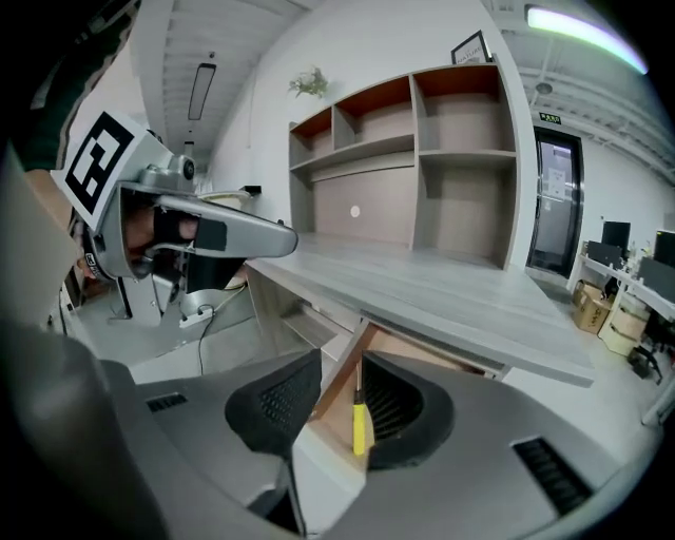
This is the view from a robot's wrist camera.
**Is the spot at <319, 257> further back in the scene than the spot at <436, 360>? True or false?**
true

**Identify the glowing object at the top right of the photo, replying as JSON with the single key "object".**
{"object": "ceiling light"}

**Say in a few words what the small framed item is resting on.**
the top of the shelving unit

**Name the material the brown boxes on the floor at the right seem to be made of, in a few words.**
cardboard

